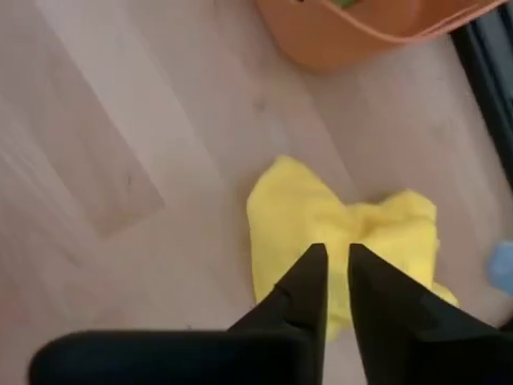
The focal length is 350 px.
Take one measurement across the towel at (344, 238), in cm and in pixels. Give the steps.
Real size ~ 13.6 cm
Edges: (252, 260), (435, 218)
Size in pixels = sqrt((435 - 252)**2 + (260 - 218)**2) = 188 px
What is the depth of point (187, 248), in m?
0.261
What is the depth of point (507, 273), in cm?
34.8
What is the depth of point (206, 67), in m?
0.258
